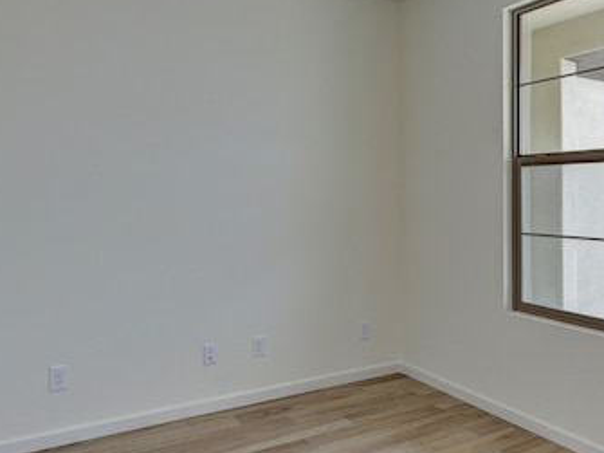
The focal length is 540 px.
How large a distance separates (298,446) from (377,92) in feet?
7.74

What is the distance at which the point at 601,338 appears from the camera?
2.57 metres

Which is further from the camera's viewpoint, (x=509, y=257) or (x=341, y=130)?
(x=341, y=130)

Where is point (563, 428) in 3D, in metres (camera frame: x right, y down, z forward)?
(1.35, 1.03, 2.78)

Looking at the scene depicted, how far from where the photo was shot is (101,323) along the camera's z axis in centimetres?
298

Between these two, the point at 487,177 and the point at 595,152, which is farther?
the point at 487,177

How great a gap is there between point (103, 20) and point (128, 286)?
4.70 feet

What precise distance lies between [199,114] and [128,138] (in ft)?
1.39

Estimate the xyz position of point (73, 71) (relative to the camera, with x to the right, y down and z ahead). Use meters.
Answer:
(-1.18, -0.81, 2.83)

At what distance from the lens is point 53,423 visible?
9.53 feet

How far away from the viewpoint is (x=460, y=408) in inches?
130

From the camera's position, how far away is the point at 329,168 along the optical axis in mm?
3644

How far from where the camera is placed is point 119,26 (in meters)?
2.93

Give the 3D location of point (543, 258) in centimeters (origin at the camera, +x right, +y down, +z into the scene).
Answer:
(137, 18, 299)

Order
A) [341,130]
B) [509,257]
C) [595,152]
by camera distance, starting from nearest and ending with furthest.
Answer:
[595,152]
[509,257]
[341,130]

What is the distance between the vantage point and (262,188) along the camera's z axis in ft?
11.2

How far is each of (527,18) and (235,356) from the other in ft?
8.66

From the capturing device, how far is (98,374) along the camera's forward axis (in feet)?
9.82

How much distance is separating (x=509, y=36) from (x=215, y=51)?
1.74 metres

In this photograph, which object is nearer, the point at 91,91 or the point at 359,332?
the point at 91,91

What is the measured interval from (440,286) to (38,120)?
2.57m

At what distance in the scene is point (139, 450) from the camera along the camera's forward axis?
284 cm

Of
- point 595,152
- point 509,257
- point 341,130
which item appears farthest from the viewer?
point 341,130
